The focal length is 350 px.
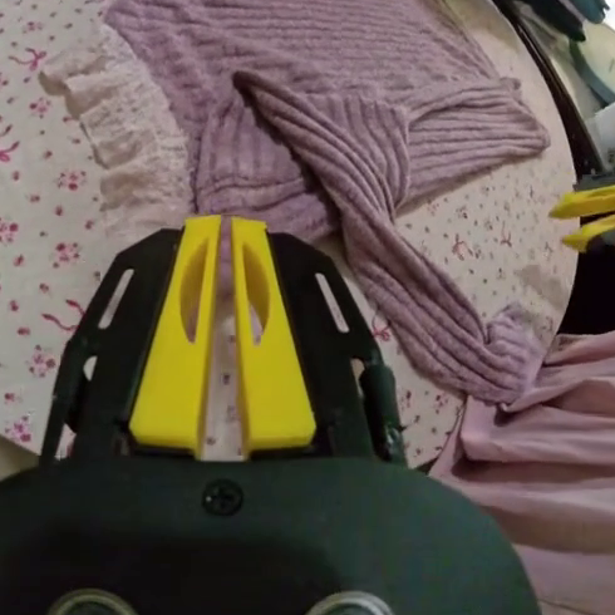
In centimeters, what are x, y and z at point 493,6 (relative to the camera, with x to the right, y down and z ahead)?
(59.1, -77.9, 70.0)

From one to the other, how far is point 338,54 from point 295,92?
0.374 ft

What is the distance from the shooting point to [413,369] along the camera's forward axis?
33.0cm

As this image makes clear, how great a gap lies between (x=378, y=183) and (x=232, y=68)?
178 millimetres

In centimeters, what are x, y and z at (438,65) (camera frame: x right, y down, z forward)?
(21.7, -34.2, 43.7)

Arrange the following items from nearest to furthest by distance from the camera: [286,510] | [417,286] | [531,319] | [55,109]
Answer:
[286,510], [55,109], [417,286], [531,319]

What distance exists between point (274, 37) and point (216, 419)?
14.82 inches

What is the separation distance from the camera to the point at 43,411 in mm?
189

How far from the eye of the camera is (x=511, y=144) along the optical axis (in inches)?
18.68

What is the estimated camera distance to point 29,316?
18.9cm

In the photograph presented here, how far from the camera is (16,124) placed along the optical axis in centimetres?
18.5

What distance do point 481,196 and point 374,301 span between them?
0.24 meters

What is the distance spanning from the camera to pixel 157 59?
9.25 inches

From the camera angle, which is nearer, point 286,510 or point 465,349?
point 286,510

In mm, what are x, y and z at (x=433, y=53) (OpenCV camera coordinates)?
(218, -371, 442)

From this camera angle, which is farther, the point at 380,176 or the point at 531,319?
the point at 531,319

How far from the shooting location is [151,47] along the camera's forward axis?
0.23 meters

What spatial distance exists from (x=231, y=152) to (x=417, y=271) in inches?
7.53

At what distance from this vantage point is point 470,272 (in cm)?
38.8

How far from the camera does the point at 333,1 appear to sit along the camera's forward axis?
366mm

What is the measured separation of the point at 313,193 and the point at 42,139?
230mm

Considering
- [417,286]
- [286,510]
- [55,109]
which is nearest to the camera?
[286,510]

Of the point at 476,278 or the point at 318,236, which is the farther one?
the point at 476,278
